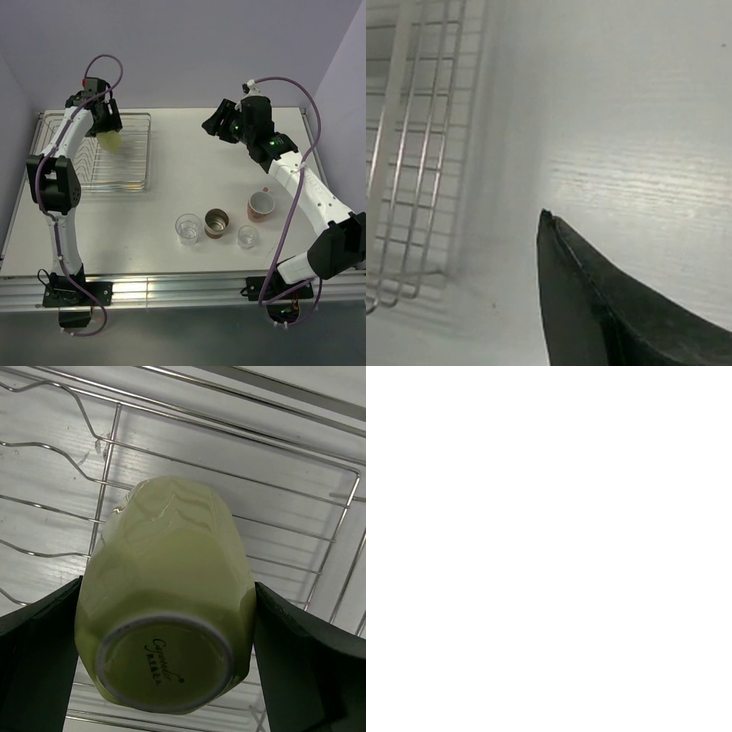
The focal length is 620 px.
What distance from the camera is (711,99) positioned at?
405mm

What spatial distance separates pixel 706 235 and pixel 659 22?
14.6cm

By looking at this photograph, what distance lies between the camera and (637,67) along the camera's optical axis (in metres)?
0.430

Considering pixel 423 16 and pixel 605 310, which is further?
pixel 423 16

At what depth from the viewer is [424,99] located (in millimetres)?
516

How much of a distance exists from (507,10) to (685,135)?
0.584ft

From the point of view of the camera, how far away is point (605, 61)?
0.442m

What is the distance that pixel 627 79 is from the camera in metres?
0.432

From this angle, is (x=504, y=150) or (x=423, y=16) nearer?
(x=504, y=150)

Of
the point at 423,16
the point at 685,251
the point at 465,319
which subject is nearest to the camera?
the point at 685,251

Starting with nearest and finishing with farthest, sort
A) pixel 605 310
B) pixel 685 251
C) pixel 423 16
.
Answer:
pixel 605 310 < pixel 685 251 < pixel 423 16

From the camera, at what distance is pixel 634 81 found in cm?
43.0

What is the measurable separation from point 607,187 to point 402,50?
6.65 inches

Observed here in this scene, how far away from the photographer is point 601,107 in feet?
1.440

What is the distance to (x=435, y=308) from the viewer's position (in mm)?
486

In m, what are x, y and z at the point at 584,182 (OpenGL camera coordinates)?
(0.024, 0.001, -0.439)

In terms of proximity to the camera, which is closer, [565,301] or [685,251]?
[565,301]

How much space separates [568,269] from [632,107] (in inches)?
13.02

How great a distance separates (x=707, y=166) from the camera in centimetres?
40.2

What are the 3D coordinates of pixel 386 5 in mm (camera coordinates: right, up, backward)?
(-150, 165, -551)

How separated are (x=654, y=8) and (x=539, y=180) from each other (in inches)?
5.70

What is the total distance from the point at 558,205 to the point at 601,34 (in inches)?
4.96

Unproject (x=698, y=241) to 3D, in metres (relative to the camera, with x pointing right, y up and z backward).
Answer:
(0.091, -0.036, -0.399)
